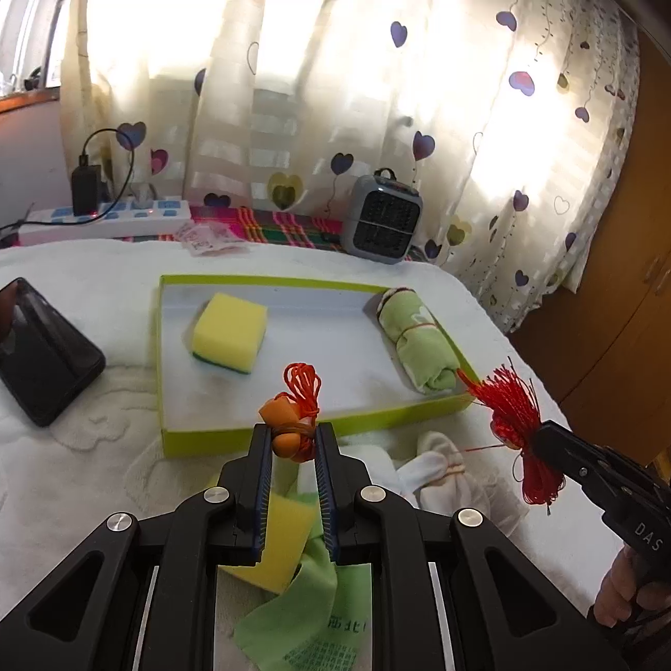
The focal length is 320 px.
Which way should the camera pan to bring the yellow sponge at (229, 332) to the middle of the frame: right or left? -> Left.
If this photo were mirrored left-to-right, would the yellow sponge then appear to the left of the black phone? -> Yes.
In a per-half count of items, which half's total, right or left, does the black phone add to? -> Left.
